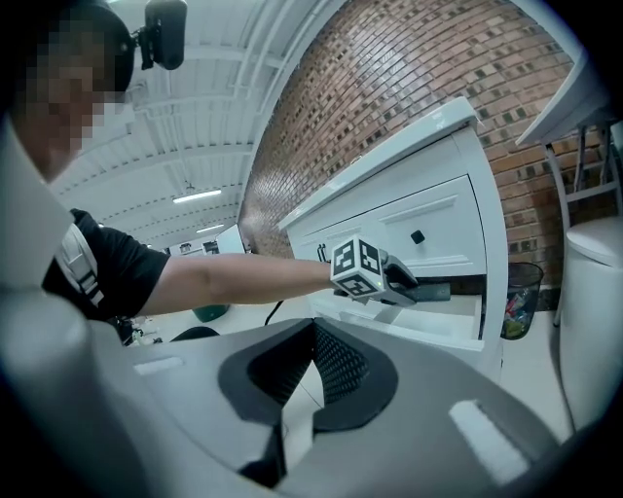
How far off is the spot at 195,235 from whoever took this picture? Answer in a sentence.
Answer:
The spot at 195,235 appears at a camera distance of 4.53 m.
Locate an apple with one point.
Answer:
This photo doesn't show any apple.
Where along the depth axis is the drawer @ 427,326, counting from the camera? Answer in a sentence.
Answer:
The distance from the camera to the drawer @ 427,326 comes out to 0.32 m.
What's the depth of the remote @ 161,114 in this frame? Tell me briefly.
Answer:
I can't see the remote here.
